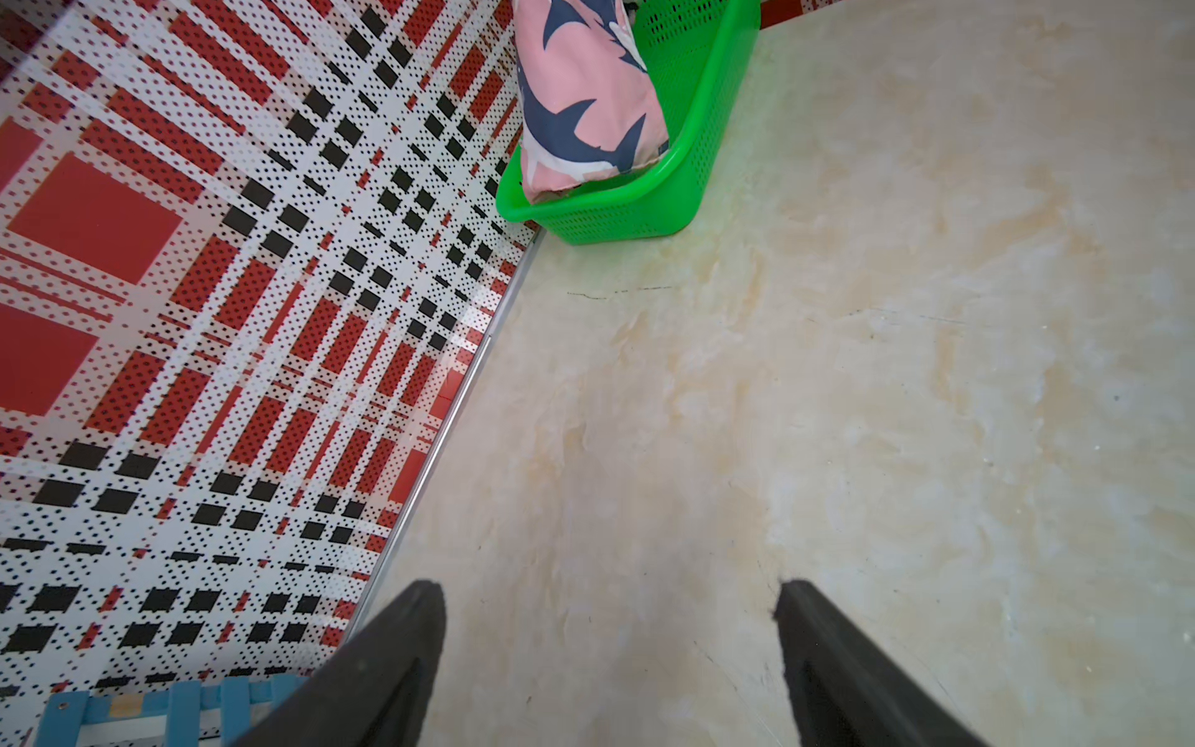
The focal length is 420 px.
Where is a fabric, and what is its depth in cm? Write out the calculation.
Location: (595, 131)
Edge pixels: (521, 101), (656, 95)
Apparent size = sqrt((656 - 521)^2 + (101 - 95)^2) = 135 px
True size ≈ 12.6 cm
Depth = focal length * true size / apparent size = 420 * 12.6 / 135 = 39.2 cm
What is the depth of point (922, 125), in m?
0.345
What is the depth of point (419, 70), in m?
0.510
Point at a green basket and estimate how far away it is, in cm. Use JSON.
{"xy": [694, 37], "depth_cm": 57.8}
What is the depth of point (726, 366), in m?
0.352
